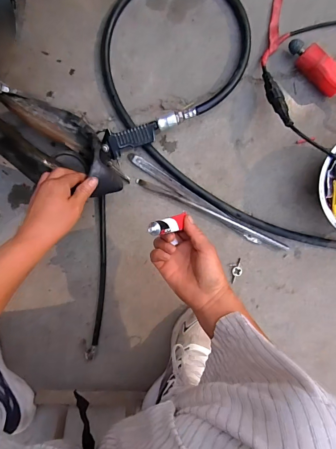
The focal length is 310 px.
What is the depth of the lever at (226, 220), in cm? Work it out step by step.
Opposite edges: (137, 179), (287, 250)
Physical size ≈ 31.0 cm
Size in the image = √((287 - 137)² + (250 - 179)²) = 166 px
Depth = focal length × physical size / size in the image = 310 × 31.0 / 166 = 57.9 cm
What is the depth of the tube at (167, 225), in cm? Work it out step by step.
Opposite edges: (148, 231), (184, 220)
Physical size ≈ 5.0 cm
Size in the image = √((184 - 148)² + (231 - 220)²) = 38 px
Depth = focal length × physical size / size in the image = 310 × 5.0 / 38 = 40.8 cm
